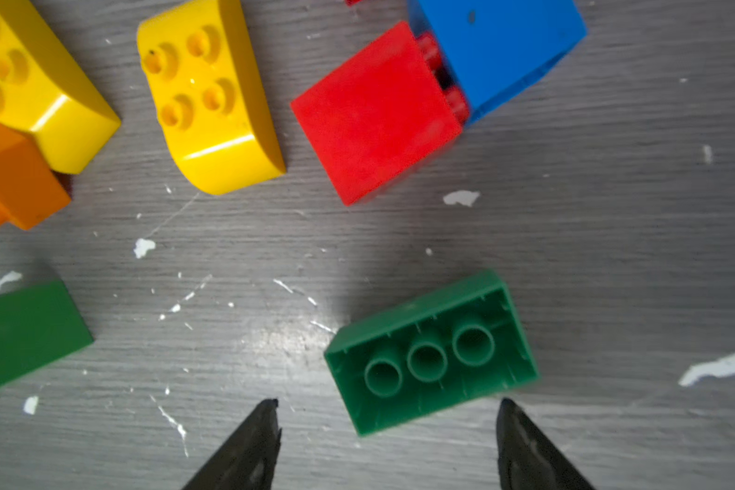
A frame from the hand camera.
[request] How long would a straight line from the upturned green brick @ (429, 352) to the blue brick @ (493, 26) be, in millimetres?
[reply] About 93 mm
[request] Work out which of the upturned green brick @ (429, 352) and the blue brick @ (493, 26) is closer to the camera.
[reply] The blue brick
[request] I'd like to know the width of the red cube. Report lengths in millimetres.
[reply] About 37 mm
